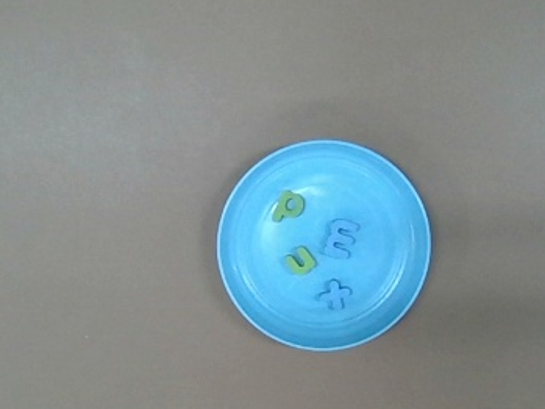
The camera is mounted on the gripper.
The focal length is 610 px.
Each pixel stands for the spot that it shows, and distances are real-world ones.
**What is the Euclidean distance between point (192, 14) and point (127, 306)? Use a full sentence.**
The estimated distance from point (127, 306) to point (192, 14) is 11.4 in.

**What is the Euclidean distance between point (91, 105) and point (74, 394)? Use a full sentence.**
The estimated distance from point (74, 394) to point (91, 105) is 11.5 in.

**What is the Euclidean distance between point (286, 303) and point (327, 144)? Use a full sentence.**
The estimated distance from point (327, 144) to point (286, 303) is 6.3 in.

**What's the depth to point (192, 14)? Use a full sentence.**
The camera is separated from point (192, 14) by 23.0 in.

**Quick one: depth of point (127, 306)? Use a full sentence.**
The camera sees point (127, 306) at a depth of 23.7 in.

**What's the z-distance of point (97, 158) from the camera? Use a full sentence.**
The estimated depth of point (97, 158) from the camera is 23.4 in.

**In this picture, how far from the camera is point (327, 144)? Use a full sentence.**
In this image, the depth of point (327, 144) is roughly 22.2 in.

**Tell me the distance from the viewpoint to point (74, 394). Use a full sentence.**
Point (74, 394) appears at a camera distance of 24.0 in.

